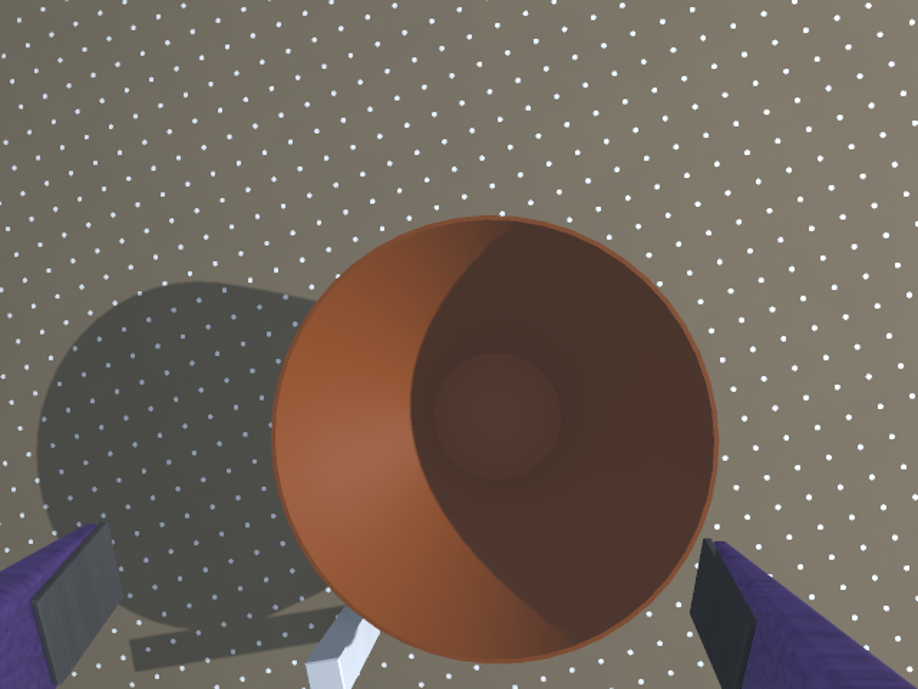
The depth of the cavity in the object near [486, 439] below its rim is 9.6cm.
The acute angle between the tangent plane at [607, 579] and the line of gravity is 30 deg.
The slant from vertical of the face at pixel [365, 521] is 32 deg.
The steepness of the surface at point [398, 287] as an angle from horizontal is 59 deg.
